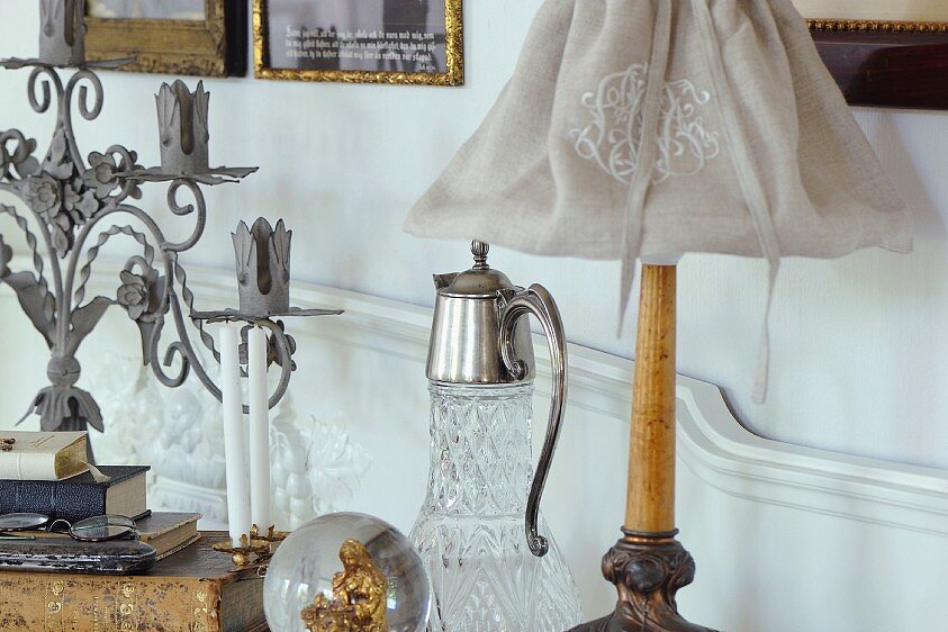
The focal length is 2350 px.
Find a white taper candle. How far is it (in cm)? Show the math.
Location: (233, 432)
Endpoints: (228, 323), (241, 545)
Size in the image = sqrt((241 - 228)^2 + (545 - 323)^2) = 222 px
True size ≈ 13.5 cm
Depth = focal length * true size / size in the image = 2350 * 13.5 / 222 = 142.9 cm
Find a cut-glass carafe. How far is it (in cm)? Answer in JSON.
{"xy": [489, 496], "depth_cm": 141.0}
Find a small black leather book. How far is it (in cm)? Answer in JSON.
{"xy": [23, 497], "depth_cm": 140.7}
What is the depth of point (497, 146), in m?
1.223
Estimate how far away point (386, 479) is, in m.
1.642
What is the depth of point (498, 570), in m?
1.402
